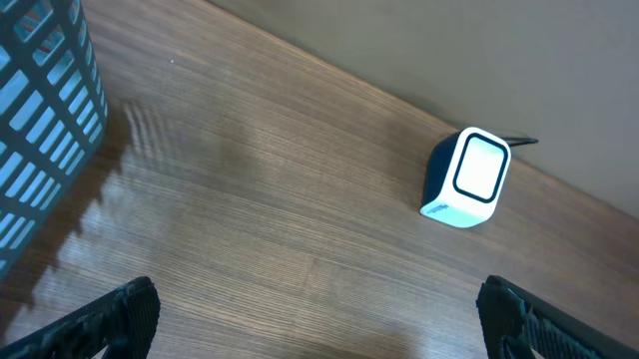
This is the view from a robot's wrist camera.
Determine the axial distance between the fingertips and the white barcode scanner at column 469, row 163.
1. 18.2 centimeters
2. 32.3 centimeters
2
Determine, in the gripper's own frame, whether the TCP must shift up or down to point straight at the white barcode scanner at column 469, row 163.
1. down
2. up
1
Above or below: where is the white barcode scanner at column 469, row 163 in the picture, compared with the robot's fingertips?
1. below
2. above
2
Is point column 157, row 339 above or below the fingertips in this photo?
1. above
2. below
2
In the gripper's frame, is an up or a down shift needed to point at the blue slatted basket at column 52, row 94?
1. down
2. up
2
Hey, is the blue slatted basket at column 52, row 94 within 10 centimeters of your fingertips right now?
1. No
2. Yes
1
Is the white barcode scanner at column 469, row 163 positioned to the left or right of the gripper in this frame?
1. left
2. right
2
